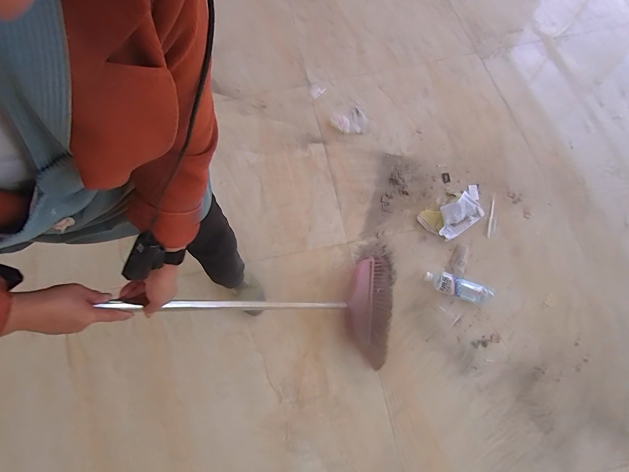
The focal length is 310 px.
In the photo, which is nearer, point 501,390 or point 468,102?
point 501,390

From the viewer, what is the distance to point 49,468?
0.952 meters

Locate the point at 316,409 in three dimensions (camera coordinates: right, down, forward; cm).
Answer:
(0.6, 52.7, 95.0)

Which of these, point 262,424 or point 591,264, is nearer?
point 262,424

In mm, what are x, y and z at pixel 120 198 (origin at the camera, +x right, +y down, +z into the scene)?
(-293, -57, 472)

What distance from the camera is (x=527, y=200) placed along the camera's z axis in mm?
1125

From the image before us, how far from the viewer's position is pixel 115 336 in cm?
103.8

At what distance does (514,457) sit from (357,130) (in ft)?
3.915

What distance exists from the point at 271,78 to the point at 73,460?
1.576m

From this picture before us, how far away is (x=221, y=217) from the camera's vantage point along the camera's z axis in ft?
2.716

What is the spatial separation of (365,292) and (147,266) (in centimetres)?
71.4

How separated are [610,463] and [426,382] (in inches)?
20.12

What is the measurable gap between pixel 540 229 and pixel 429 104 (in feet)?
2.124

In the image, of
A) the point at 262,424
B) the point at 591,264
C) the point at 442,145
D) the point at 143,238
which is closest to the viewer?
the point at 143,238

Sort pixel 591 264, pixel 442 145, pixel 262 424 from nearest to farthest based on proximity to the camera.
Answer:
pixel 262 424 → pixel 591 264 → pixel 442 145

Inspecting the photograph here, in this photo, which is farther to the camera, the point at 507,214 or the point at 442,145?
the point at 442,145

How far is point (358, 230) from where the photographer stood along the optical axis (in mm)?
1156

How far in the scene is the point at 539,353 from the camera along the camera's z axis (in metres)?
0.965

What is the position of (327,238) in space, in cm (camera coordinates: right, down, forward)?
(4.8, 0.8, 113.0)

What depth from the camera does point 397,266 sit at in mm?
1080

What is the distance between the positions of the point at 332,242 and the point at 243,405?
1.952 ft

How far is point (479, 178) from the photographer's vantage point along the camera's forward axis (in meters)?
1.182

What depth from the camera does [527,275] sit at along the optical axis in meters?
1.037
